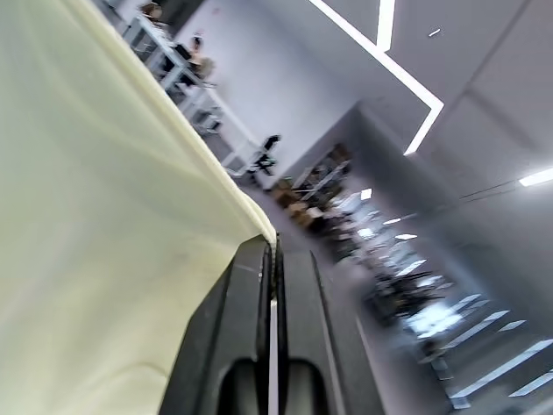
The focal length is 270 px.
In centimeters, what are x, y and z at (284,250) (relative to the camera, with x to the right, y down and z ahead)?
(0.2, 1.3, 7.8)

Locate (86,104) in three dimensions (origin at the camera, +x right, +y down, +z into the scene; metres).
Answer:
(-0.082, -0.044, 0.118)

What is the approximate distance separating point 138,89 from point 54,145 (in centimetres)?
6.5

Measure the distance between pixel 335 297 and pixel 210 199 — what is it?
0.182ft

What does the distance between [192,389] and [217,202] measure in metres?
0.06

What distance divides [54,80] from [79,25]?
29mm

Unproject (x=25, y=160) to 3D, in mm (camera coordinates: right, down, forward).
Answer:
(-126, -23, 135)

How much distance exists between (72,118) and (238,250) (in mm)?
105

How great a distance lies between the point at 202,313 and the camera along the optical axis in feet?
0.21

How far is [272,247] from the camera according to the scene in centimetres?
8.6

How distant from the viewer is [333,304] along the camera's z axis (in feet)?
0.21

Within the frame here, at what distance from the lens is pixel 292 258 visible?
0.07 metres

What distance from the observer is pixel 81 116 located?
122 mm

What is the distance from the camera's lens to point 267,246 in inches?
3.34

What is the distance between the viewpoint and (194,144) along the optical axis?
93 mm

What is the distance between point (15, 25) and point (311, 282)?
152 mm

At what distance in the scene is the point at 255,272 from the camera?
73 millimetres

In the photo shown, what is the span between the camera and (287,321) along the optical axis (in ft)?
0.20
